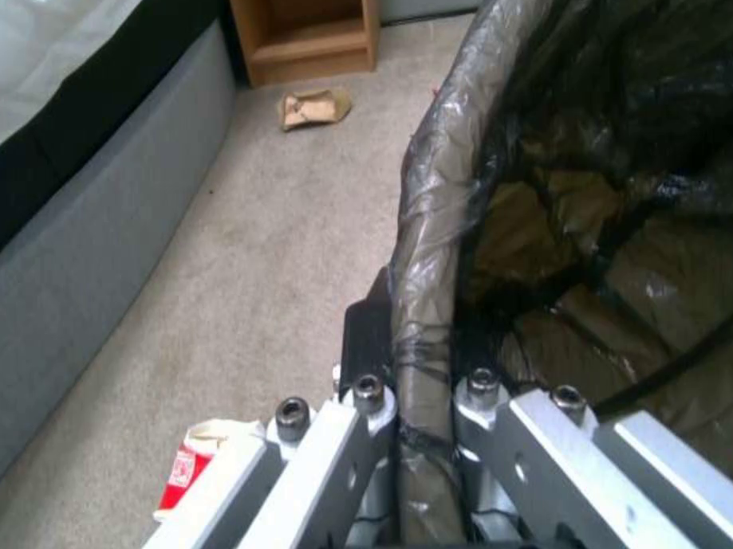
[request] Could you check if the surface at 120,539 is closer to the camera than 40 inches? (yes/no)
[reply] yes
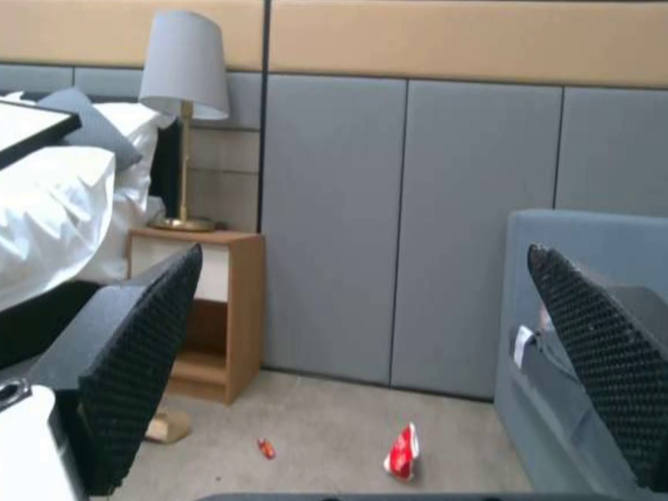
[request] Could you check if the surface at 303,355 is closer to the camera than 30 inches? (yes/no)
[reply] no
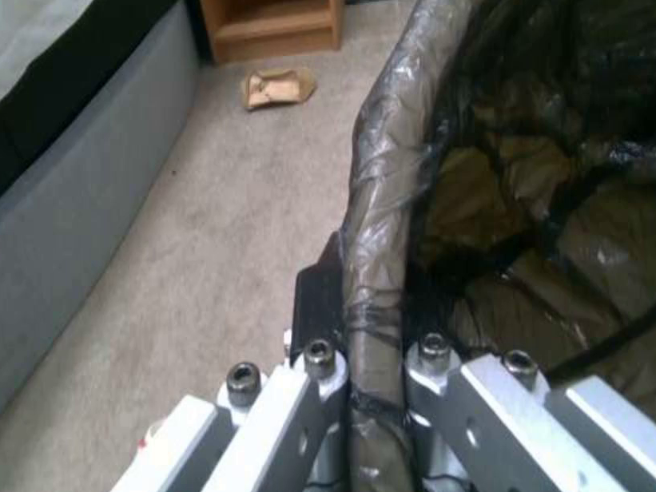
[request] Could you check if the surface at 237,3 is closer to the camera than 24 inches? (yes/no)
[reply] no
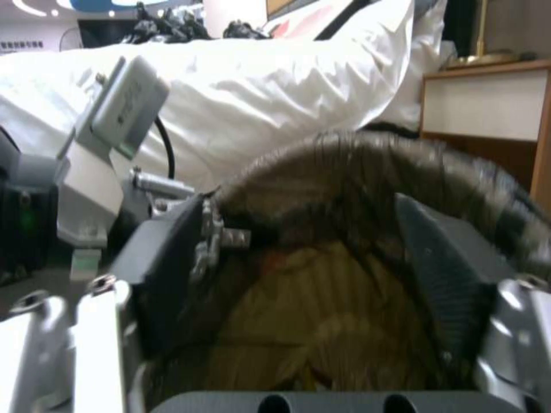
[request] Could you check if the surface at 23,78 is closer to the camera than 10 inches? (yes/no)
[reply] no
